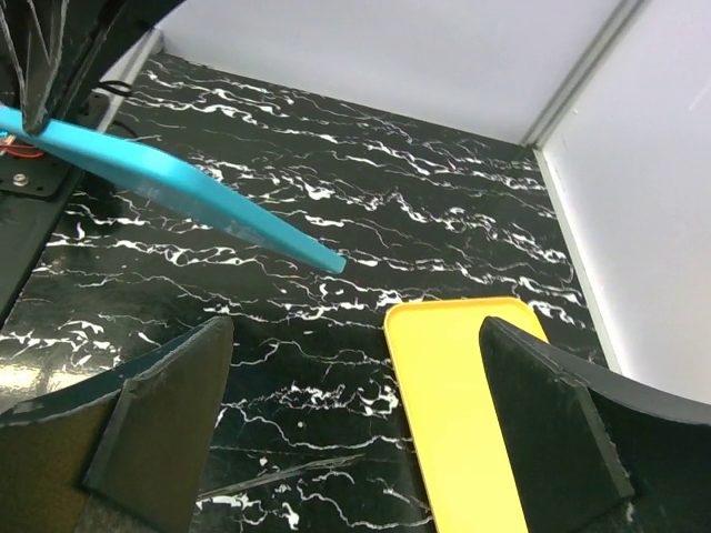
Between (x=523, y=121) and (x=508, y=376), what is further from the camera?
(x=523, y=121)

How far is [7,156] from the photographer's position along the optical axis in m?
0.50

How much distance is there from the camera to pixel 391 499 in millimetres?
415

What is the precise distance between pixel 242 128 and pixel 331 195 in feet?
0.58

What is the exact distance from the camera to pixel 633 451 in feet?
0.22

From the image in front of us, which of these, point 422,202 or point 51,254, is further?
point 422,202

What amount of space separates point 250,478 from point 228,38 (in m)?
0.69

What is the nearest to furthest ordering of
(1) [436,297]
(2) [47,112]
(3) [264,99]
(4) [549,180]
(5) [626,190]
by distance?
(2) [47,112] → (1) [436,297] → (5) [626,190] → (3) [264,99] → (4) [549,180]

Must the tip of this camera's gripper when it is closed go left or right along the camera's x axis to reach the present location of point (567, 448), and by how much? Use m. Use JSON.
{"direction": "right", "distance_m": 0.044}

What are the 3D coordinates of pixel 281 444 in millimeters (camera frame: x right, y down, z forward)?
(-75, 166, 415)

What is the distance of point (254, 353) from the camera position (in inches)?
18.09

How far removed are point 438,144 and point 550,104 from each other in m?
0.25

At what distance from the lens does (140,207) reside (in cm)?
52.3

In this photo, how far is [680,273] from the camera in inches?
21.28

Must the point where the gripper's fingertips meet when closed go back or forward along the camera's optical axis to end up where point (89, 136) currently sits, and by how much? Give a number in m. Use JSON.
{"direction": "forward", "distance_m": 0.061}

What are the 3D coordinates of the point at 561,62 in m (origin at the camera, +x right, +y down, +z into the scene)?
(0.356, -0.368, 0.760)

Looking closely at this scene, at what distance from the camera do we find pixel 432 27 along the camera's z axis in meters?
0.72

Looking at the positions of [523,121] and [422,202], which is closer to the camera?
[422,202]

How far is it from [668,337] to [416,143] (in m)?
0.47

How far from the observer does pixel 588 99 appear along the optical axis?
75.9cm

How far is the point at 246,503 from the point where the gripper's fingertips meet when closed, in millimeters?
311

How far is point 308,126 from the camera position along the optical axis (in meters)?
0.70

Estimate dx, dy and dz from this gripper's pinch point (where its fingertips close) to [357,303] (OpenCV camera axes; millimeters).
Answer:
(-2, 20, 382)

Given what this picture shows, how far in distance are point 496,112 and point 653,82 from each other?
0.28 metres

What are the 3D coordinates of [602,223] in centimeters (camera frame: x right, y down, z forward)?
(38.3, -7.5, 68.2)

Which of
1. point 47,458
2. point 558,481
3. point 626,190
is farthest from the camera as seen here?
point 626,190

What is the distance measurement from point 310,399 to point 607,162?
59.7 centimetres
